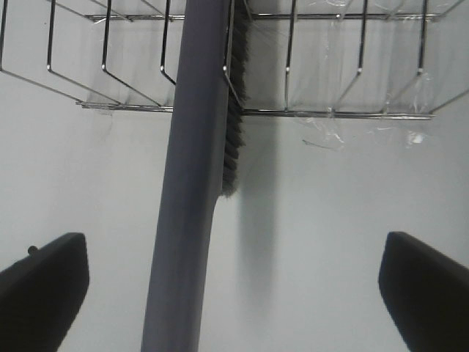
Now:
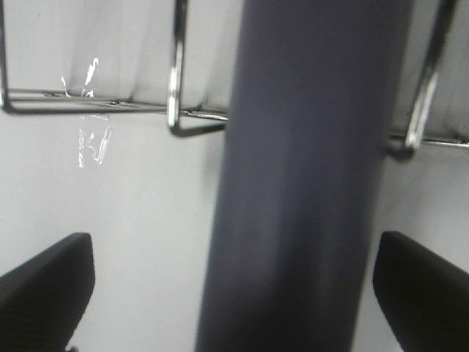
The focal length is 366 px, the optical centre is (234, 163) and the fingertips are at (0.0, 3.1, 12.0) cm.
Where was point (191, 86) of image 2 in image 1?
[160, 96]
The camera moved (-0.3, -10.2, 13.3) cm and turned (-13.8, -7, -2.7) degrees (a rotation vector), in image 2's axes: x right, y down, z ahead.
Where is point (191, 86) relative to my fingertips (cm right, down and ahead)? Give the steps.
Same point in image 1: (160, 96)
Lens distortion: small
With the camera's turn undone = (160, 96) rotated by (13.8, 7, 2.7) degrees = (207, -2)
Parallax in y = -2 - 86 = -88 px
Pixels from centre = -2 - 163 = -165 px
Depth = (focal length · move down - pixels from centre · move ahead) / parallax = (366 · (-10.2) - (-165) · 13.3) / (-88) = (-3733.2 - (-2194.5)) / (-88) = -1538.7 / (-88) = 17.5 cm
Right of the camera = (x - centre x) · depth / focal length = (191 - 234) · 17.5 / 366 = -2.1 cm
Down from the camera = (y - centre y) · depth / focal length = (86 - 163) · 17.5 / 366 = -3.7 cm
Offset = (right, down, depth) - fingertips = (-2.1, -3.7, 17.5) - (0.0, 3.1, 12.0) = (-2.1, -6.8, 5.5) cm
Would the fingertips close on that exact spot? no
